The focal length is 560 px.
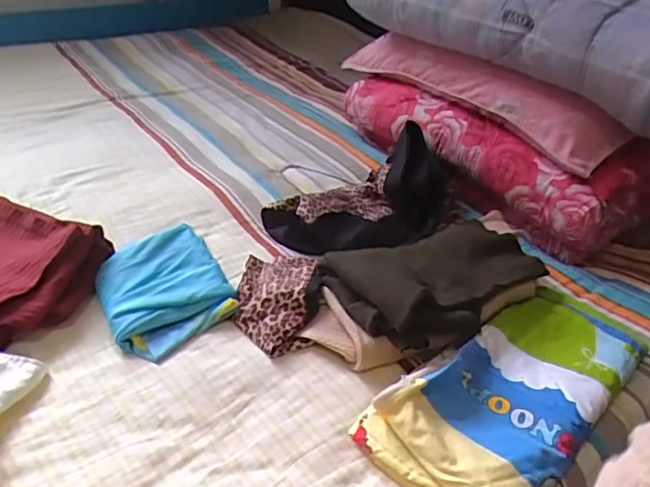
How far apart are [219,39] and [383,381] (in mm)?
1183

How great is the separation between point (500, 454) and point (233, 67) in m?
1.118

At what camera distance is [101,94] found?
4.104ft

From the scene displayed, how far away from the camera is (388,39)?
40.98 inches

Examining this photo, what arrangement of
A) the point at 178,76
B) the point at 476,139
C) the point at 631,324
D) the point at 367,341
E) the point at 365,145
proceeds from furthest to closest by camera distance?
1. the point at 178,76
2. the point at 365,145
3. the point at 476,139
4. the point at 631,324
5. the point at 367,341

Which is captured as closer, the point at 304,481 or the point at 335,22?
the point at 304,481

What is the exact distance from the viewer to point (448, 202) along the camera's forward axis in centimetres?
95.2

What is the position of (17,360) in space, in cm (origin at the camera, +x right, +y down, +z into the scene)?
(-34.0, 13.0, 65.0)

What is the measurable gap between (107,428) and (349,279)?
318mm

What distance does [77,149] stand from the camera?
1.049 metres

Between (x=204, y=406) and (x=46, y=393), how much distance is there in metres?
0.171

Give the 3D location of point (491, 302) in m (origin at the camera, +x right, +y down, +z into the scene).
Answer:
(0.224, 0.080, 0.740)

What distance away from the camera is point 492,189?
940 mm

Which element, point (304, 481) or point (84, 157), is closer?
point (304, 481)

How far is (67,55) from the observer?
4.522 ft

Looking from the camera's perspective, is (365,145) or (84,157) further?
(365,145)

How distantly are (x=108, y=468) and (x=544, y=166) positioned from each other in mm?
713

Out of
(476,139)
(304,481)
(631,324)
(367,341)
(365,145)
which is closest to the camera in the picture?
(304,481)

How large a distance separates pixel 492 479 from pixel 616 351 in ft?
0.881

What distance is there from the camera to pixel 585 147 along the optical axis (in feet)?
2.660

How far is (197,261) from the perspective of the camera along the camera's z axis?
2.562ft

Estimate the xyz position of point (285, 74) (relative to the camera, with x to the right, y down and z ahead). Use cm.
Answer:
(-9.6, -41.8, 139.7)

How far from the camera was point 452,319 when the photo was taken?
69.5 centimetres
